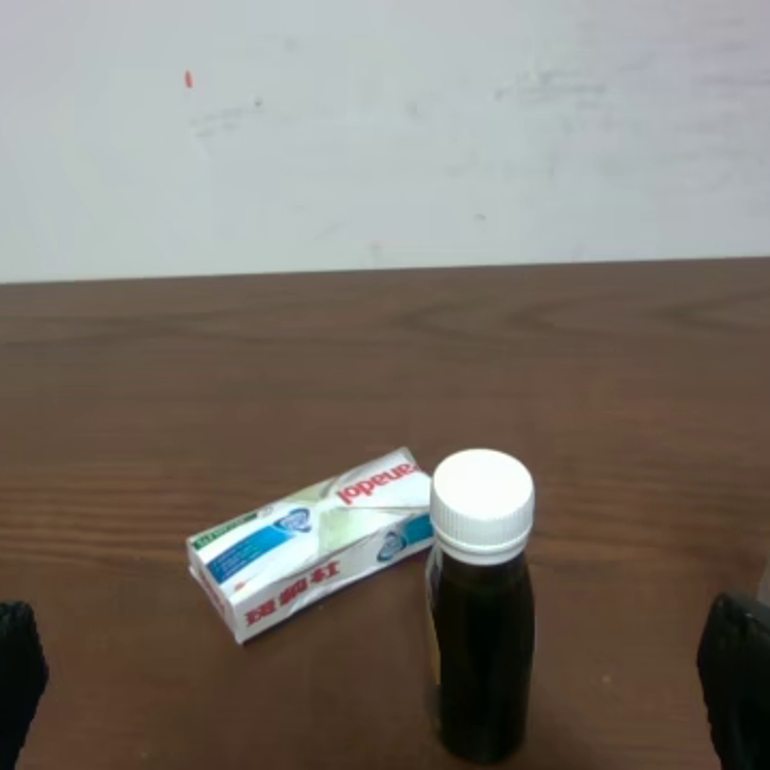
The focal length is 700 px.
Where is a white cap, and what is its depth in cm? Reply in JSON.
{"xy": [484, 484], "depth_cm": 19.7}
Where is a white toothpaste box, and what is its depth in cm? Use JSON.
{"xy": [289, 552], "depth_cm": 28.9}
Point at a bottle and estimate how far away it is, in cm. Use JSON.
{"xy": [480, 595], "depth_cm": 20.0}
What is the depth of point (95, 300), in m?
0.619
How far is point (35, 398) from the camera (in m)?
0.482
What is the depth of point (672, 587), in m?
0.299
